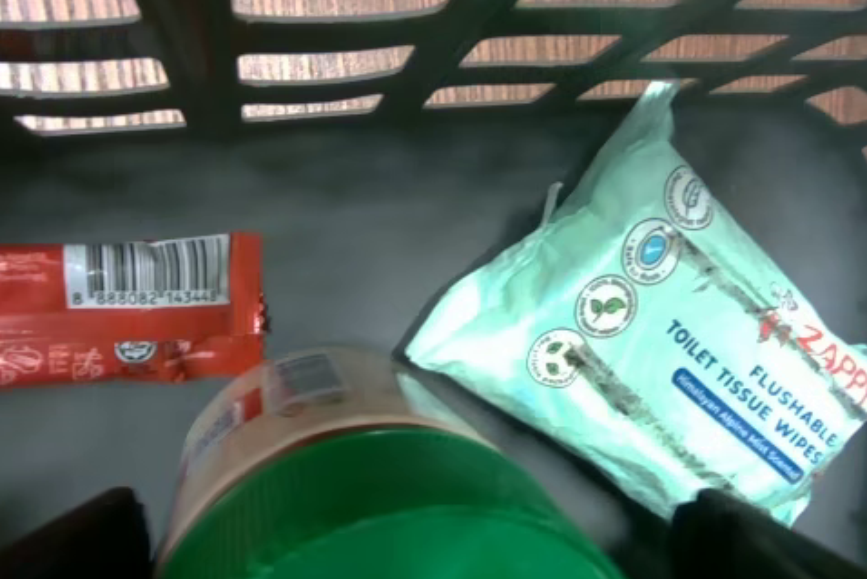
Question: Between the teal packet at x=633, y=333 and the barcode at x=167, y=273, which has the larger pixel column number, counting from the image's left edge: the barcode or the teal packet at x=633, y=333?
Answer: the teal packet

Question: If the barcode were mistakenly moved to exactly where the teal packet at x=633, y=333 is, would it shift to the right or left?
Answer: right

Question: Suppose a haze effect is added that grows stronger toward the bottom of the picture; which of the green ribbed cap at x=389, y=534 or the barcode looks hazier?
Answer: the green ribbed cap

Question: With focus locked on the green ribbed cap at x=389, y=534, does the barcode sit in front of the focus or behind the focus?
Answer: behind the focus

